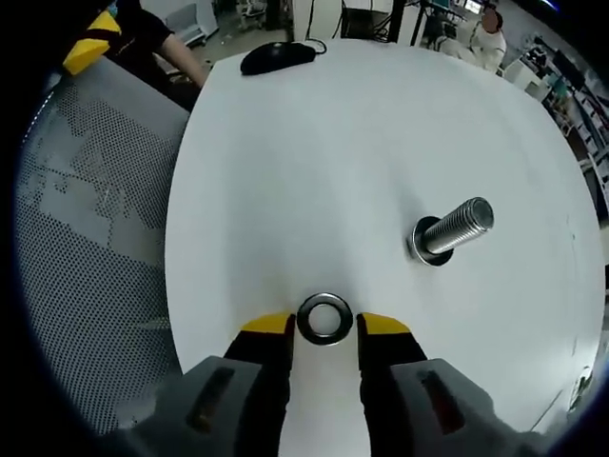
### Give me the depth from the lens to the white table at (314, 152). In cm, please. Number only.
16.6

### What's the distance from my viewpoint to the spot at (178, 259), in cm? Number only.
13.9

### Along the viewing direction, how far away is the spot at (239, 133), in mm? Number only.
179

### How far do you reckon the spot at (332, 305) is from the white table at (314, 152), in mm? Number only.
123

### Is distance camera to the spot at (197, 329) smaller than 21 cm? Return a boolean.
True

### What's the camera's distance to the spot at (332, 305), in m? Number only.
0.126

